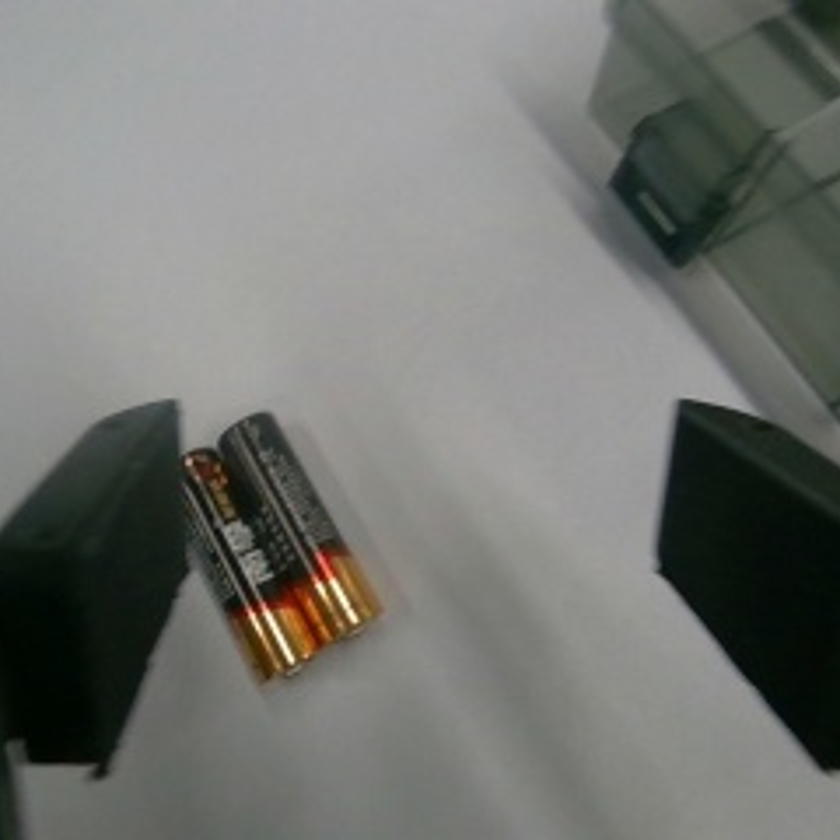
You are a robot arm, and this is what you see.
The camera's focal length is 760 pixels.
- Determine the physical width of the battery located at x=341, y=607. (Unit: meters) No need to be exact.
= 0.01
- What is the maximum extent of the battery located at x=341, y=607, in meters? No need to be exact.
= 0.05
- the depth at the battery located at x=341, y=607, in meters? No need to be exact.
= 0.15
